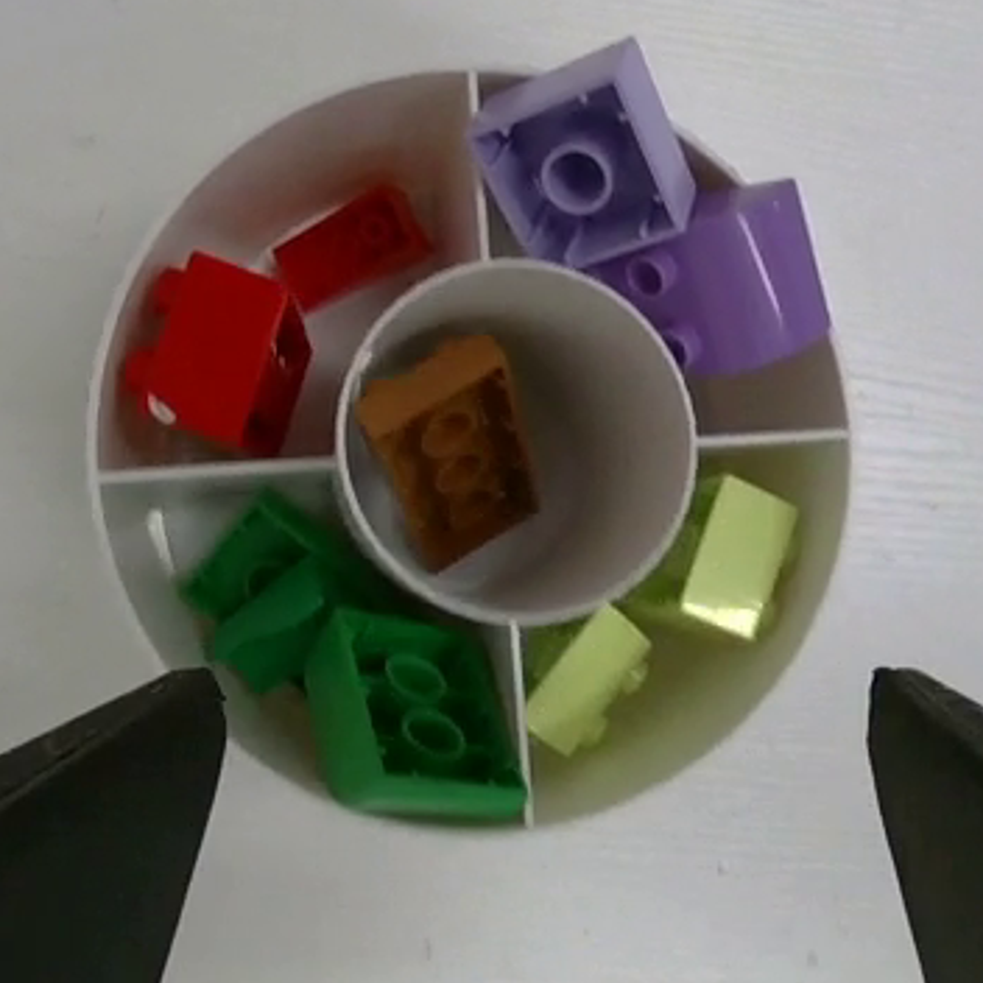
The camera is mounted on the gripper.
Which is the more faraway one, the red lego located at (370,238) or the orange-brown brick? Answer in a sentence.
In terms of distance to the camera, between the red lego located at (370,238) and the orange-brown brick the larger belongs to the red lego.
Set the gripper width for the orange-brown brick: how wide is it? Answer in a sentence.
A grasp on the orange-brown brick requires a jaw opening of about 2.8 centimeters.
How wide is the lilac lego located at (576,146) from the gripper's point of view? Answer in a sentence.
The lilac lego located at (576,146) is roughly 3.5 centimeters across.
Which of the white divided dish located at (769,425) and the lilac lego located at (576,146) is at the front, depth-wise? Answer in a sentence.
In the depth comparison of the white divided dish located at (769,425) and the lilac lego located at (576,146), the closer one is the lilac lego.
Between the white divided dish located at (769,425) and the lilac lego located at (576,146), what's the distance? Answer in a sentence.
The segment joining the white divided dish located at (769,425) and the lilac lego located at (576,146) has a length of 7.2 centimeters.
